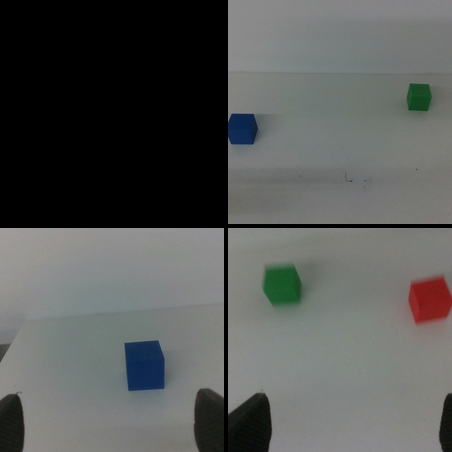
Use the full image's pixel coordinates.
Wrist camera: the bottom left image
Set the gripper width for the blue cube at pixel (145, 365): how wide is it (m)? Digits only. 0.050
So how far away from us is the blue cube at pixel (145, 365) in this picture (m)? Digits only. 0.373
